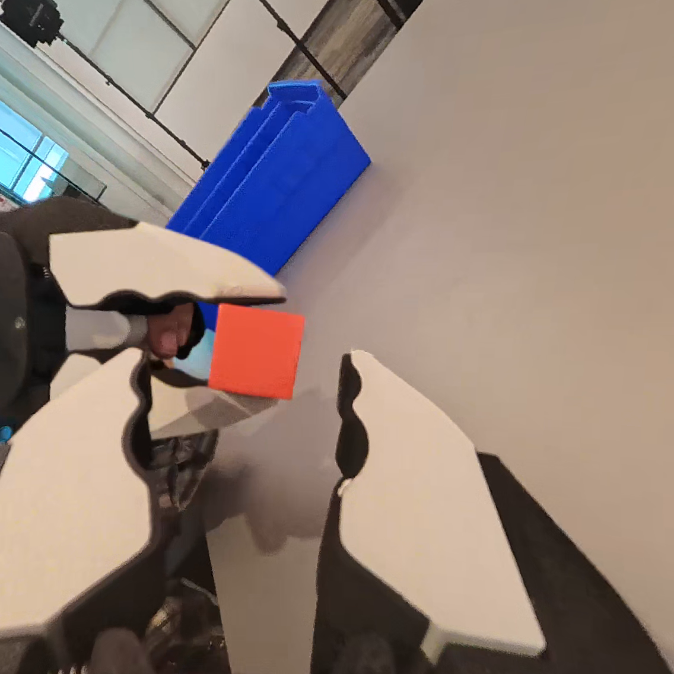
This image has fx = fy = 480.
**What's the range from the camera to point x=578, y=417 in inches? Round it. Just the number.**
10

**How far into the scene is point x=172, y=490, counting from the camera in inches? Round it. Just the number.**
13

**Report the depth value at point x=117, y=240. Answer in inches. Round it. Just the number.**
6

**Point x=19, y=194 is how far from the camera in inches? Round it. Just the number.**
166

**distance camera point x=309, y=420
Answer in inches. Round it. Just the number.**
15

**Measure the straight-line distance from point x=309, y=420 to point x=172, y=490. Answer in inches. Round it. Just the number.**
5

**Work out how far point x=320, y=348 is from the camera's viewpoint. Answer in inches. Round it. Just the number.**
17

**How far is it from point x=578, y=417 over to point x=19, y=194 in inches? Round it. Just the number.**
208

